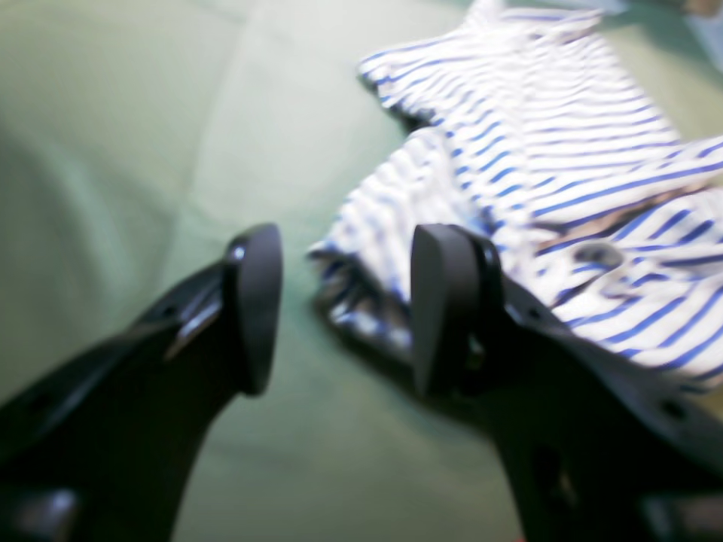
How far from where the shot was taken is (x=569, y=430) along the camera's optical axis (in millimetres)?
69

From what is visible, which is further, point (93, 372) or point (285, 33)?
point (285, 33)

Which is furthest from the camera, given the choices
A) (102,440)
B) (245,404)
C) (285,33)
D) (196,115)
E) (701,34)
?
(701,34)

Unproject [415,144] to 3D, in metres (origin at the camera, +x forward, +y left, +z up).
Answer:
(0.334, -0.043, 0.103)

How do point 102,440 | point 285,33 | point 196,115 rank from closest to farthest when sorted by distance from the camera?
point 102,440 < point 196,115 < point 285,33

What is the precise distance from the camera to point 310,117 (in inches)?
14.57

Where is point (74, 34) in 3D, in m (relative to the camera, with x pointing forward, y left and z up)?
(0.394, 0.283, 0.234)

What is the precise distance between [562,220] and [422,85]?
192 millimetres

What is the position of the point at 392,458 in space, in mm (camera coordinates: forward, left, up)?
(227, -17, -105)

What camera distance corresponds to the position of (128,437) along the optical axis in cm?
6.4

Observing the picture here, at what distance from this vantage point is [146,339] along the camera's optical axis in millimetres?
70

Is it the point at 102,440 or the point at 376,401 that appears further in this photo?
the point at 376,401

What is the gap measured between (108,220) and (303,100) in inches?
7.93

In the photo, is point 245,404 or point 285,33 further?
point 285,33

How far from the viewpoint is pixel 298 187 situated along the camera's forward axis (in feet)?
1.054

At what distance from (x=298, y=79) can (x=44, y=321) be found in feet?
0.981

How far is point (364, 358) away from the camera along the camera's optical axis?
25.4 centimetres

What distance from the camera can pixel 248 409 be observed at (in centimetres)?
22.7

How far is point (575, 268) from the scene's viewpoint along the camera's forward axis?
1.117 feet

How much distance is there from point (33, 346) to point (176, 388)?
0.219m

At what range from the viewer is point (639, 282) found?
1.103 feet

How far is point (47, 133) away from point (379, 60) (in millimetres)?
315

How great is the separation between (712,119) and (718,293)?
26.9cm
